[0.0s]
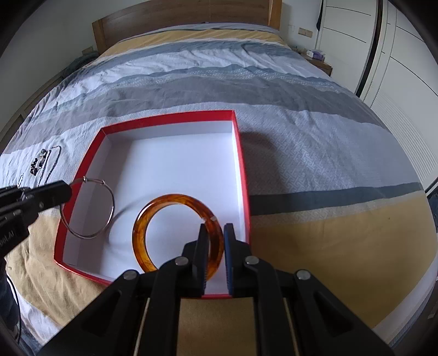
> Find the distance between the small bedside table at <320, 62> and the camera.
about 1.056m
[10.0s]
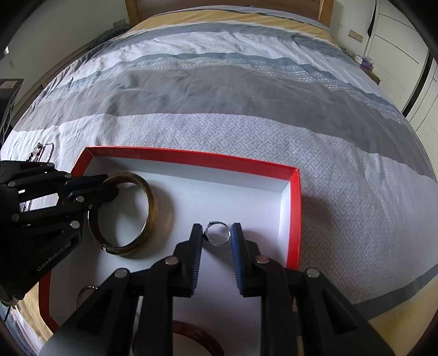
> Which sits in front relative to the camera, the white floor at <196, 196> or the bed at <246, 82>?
the white floor
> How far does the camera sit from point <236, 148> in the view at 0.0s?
about 0.183m
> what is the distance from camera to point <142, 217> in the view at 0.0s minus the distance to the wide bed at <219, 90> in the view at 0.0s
about -0.185m
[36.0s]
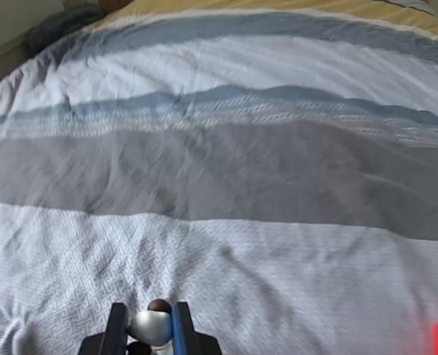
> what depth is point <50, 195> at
about 0.306m
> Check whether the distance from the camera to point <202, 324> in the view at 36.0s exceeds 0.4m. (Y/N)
N
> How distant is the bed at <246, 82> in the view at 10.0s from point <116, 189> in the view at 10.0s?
about 0.229m
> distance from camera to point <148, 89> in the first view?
about 0.336m
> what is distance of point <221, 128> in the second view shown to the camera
about 0.168m
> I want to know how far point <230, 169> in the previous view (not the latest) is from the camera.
about 0.124m
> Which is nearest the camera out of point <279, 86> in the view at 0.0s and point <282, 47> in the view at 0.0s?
point <279, 86> in the view at 0.0s
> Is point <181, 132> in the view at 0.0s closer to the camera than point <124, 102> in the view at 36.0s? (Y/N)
Y
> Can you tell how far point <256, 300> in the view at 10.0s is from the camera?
about 0.100m
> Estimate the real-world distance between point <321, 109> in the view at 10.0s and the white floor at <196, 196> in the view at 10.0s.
about 0.209m
